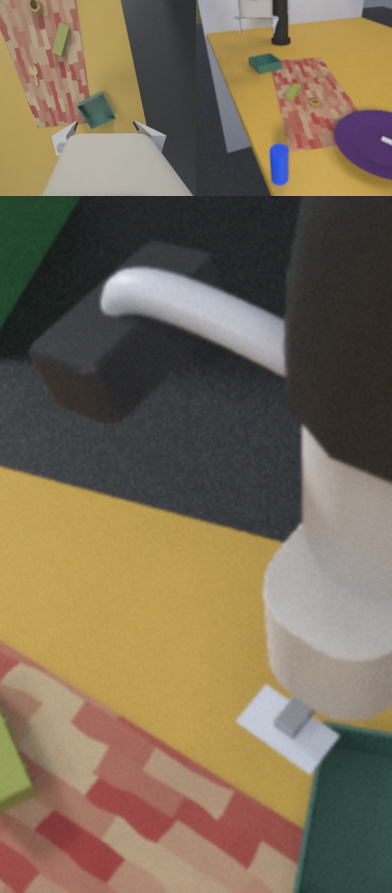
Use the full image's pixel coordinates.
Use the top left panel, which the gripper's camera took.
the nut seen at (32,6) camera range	20.2 cm
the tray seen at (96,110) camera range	29.1 cm
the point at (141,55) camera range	100.6 cm
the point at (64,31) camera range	21.0 cm
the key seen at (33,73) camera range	25.2 cm
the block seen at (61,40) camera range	21.6 cm
